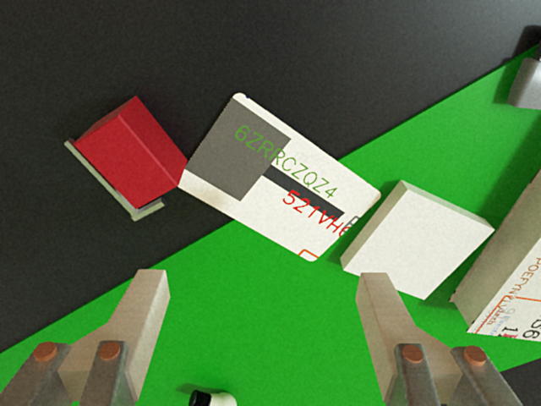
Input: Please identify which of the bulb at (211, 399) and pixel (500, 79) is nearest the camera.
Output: pixel (500, 79)
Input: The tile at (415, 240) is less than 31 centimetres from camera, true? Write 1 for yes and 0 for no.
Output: 1
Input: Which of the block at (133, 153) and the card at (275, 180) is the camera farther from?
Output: the card
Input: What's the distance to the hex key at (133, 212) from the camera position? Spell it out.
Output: eighteen centimetres
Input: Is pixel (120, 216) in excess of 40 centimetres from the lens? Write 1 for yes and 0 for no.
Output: 0
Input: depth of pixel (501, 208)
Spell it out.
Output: eighteen centimetres
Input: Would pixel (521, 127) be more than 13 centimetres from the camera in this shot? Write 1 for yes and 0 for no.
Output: 1
